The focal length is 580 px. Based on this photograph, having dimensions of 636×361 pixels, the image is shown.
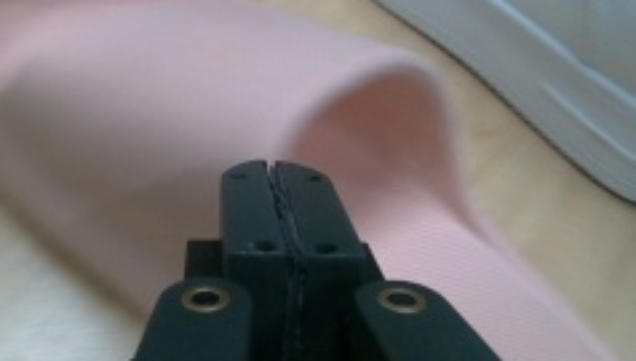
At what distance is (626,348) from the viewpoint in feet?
0.727

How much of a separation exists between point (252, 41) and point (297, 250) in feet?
0.252

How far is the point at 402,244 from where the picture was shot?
187 mm

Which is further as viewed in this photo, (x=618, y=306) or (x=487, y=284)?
(x=618, y=306)

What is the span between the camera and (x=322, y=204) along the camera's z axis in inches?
3.80

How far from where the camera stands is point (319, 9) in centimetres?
27.6

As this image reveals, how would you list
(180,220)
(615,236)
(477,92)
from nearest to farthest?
1. (180,220)
2. (615,236)
3. (477,92)

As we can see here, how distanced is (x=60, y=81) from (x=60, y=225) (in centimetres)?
4.4

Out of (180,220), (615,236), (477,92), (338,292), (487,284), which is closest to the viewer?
(338,292)

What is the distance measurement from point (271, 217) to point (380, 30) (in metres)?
0.209

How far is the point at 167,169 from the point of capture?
13.2 centimetres

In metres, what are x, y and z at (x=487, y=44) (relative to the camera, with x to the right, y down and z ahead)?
(0.072, -0.059, 0.269)

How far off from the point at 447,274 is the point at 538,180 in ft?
0.301

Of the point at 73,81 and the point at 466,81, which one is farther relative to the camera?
the point at 466,81

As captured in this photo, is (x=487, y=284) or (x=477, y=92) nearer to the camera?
(x=487, y=284)

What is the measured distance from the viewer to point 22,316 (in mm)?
156

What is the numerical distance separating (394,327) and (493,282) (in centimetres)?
12.7

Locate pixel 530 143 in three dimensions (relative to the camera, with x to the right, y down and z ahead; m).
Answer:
(0.090, -0.016, 0.269)

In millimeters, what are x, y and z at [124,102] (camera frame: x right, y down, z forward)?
(-49, -20, 143)

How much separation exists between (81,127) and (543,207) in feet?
0.608

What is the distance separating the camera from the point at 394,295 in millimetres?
80

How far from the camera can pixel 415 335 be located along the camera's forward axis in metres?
0.071

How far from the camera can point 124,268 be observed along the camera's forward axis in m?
0.160
